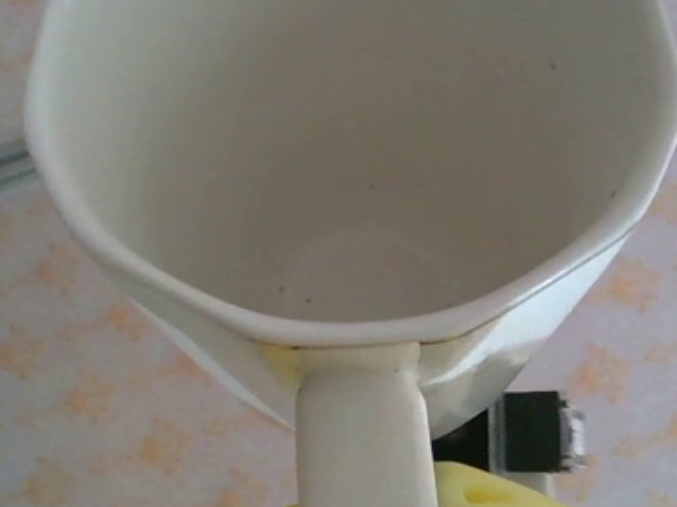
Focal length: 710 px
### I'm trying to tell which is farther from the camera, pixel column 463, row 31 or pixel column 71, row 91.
pixel column 463, row 31

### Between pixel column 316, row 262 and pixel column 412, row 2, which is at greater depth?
pixel column 316, row 262

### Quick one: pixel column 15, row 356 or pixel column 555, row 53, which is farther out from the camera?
pixel column 15, row 356

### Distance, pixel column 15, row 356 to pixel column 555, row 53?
0.747 m

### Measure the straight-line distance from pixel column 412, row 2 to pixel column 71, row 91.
0.064 m

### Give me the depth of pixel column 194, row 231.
0.141 m

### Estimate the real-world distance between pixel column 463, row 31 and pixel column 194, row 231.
0.064 m

